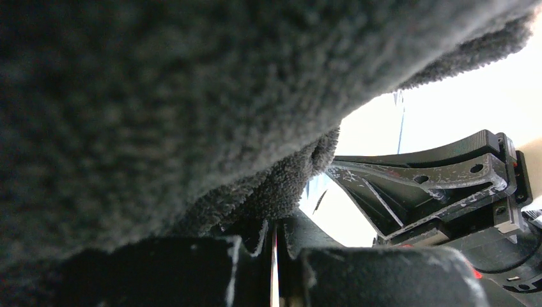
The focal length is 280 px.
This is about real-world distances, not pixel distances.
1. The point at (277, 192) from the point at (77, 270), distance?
5.9 cm.
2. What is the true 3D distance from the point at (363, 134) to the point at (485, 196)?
21.8 cm.
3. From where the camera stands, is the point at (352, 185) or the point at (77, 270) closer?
The point at (77, 270).
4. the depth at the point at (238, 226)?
8.7 cm.
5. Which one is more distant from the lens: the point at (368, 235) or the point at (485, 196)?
The point at (368, 235).
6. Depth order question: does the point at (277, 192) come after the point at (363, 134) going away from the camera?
No.
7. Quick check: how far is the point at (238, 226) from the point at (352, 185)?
16.3 cm.
